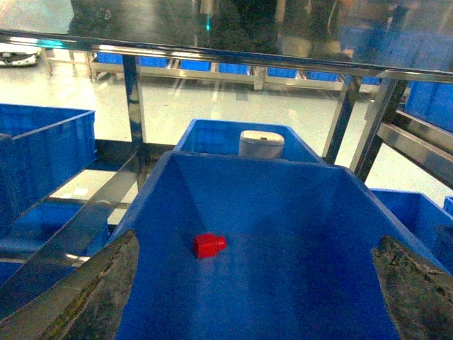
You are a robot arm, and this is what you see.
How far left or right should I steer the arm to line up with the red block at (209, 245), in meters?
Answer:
0.06 to the left
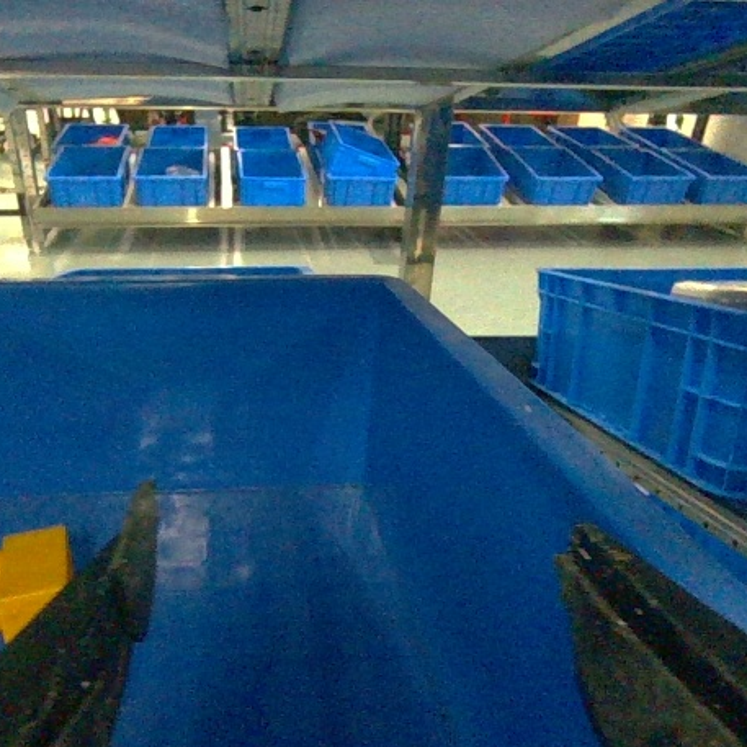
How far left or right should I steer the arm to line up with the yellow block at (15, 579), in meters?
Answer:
0.16 to the left
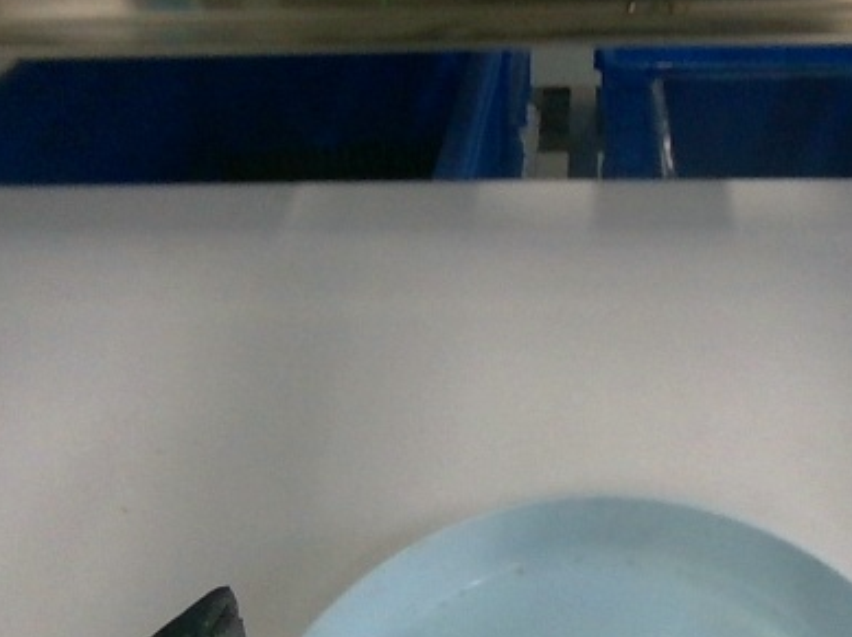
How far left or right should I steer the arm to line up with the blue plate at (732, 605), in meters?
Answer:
0.05 to the right
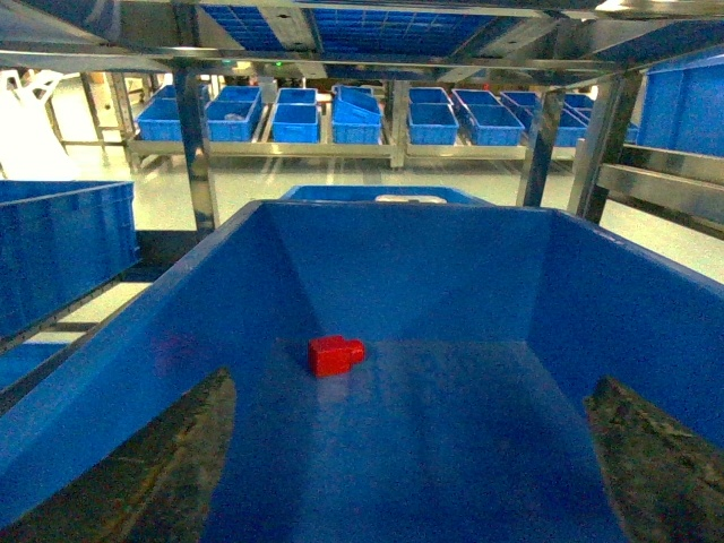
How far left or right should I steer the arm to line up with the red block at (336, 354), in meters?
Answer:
0.05 to the left
